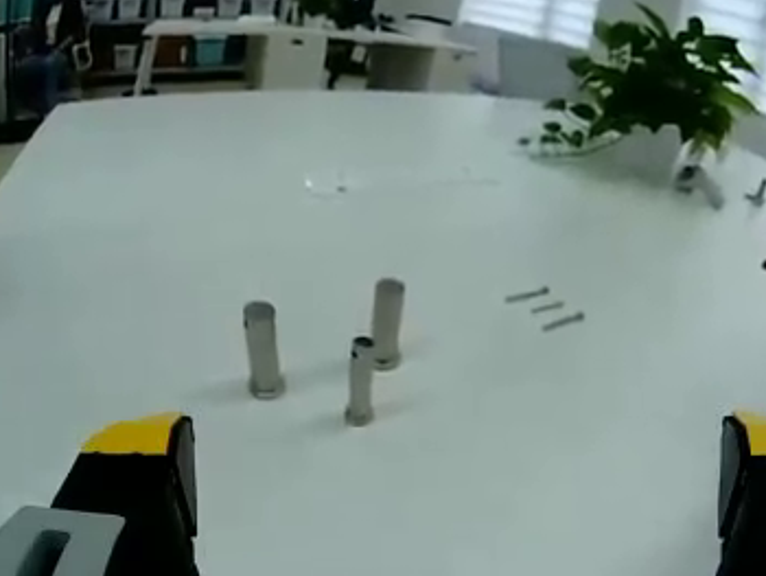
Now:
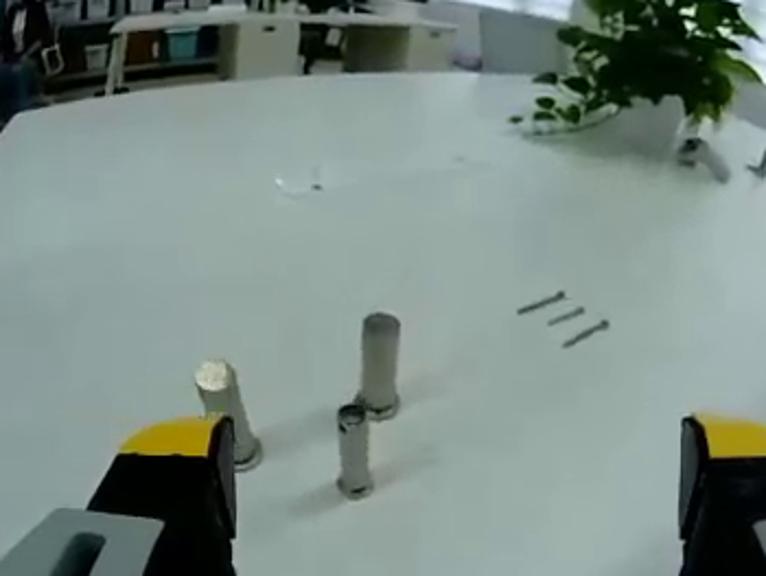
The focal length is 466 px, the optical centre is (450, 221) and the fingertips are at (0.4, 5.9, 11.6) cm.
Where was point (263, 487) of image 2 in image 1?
[280, 413]
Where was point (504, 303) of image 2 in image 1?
[494, 292]
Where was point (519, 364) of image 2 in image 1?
[501, 341]
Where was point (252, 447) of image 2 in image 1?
[276, 382]
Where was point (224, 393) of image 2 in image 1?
[263, 327]
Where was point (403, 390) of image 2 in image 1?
[403, 348]
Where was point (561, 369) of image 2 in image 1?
[538, 349]
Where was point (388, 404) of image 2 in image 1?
[390, 356]
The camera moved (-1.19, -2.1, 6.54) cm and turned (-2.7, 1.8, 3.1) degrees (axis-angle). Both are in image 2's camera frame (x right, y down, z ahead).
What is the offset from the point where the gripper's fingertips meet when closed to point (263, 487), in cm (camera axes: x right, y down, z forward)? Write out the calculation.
In image 1: (280, 413)
Lens distortion: too large to triangulate
Depth by eye ≈ 19.3 cm
Right of the camera ≈ -9.4 cm
Down from the camera ≈ 13.4 cm
From the fingertips = (right, down, depth) - fingertips = (-9.4, 13.4, 19.3) - (0.4, 5.9, 11.6) = (-9.8, 7.5, 7.7) cm
Would closing now pinch that exact spot? no
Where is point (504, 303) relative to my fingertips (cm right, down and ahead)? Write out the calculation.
In image 1: (494, 292)
Lens distortion: small
Without the rotation = (494, 292) rotated by (2.7, -1.8, -3.1) degrees = (482, 267)
Shift in y = 267 - 303 = -36 px
Pixels from centre = 267 - 221 = 46 px
Depth = (focal length * move down - pixels from centre * move ahead) / shift = (466 * (-2.1) - 46 * 6.54) / (-36) = (-978.6 - 300.84) / (-36) = -1279.44 / (-36) = 35.5 cm
Right of the camera ≈ 4.2 cm
Down from the camera ≈ 6.4 cm
From the fingertips = (right, down, depth) - fingertips = (4.2, 6.4, 35.5) - (0.4, 5.9, 11.6) = (3.8, 0.5, 23.9) cm
Would closing now pinch that exact spot? no
